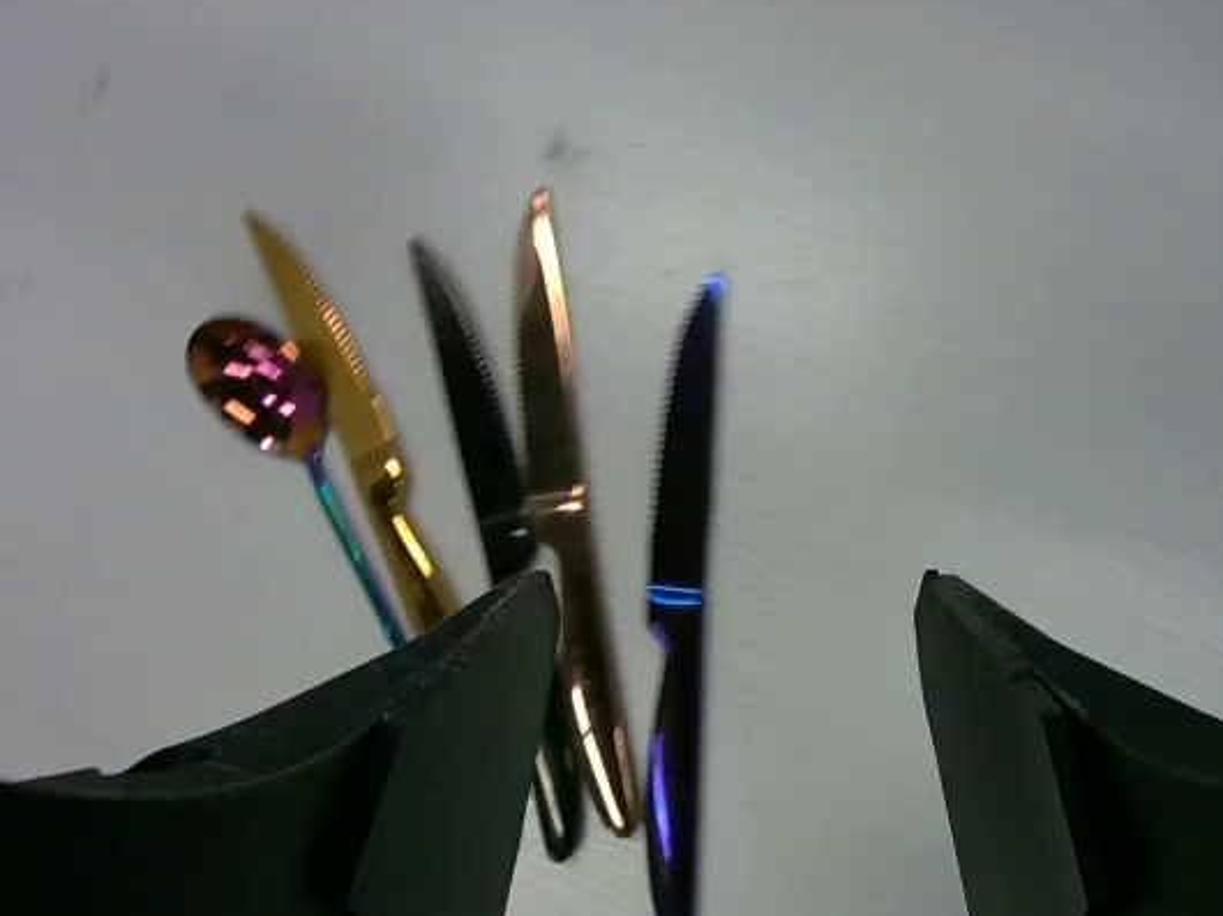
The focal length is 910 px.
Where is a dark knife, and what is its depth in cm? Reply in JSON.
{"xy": [684, 474], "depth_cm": 30.4}
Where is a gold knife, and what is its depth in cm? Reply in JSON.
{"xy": [361, 421], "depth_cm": 32.8}
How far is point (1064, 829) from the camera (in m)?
0.079
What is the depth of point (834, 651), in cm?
29.1
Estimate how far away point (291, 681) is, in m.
0.329
